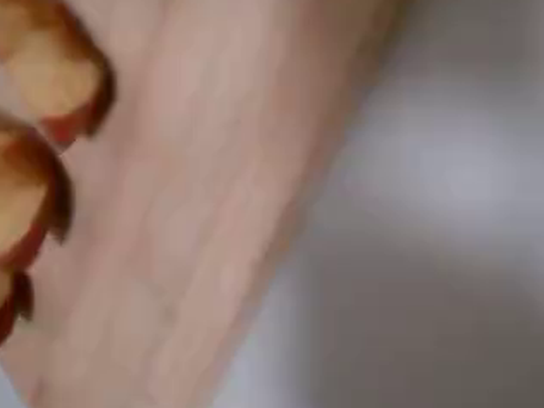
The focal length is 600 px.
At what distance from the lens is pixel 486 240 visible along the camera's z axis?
10.9cm

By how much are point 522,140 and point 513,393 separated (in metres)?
0.047

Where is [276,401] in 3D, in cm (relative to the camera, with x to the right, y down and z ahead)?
(0.1, 5.1, 15.1)

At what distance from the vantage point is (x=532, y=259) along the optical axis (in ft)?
0.338

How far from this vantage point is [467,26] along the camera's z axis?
0.361ft

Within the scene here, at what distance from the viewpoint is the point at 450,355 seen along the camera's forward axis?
116 millimetres

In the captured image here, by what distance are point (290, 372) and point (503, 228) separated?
6.7 cm

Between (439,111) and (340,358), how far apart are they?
0.198ft

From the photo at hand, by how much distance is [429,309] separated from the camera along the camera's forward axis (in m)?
0.118

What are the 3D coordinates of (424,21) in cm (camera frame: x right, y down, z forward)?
(3.0, -3.6, 11.6)

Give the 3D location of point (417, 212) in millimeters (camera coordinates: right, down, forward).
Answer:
(30, 2, 119)

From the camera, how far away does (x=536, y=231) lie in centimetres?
10.2

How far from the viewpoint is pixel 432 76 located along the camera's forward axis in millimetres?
115

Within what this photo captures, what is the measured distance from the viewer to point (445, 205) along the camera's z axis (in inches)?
4.51

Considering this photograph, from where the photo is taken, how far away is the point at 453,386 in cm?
11.6

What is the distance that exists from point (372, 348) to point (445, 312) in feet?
0.068
